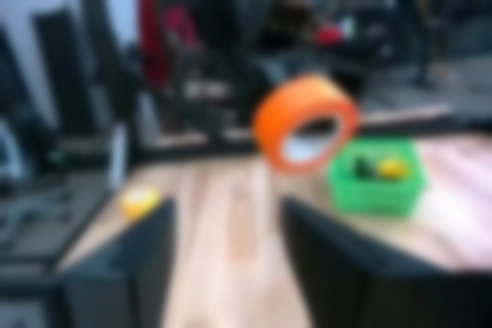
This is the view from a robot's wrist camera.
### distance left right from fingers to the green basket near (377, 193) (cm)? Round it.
right by 21 centimeters

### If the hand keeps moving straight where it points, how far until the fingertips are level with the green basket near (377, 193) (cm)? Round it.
25 centimeters

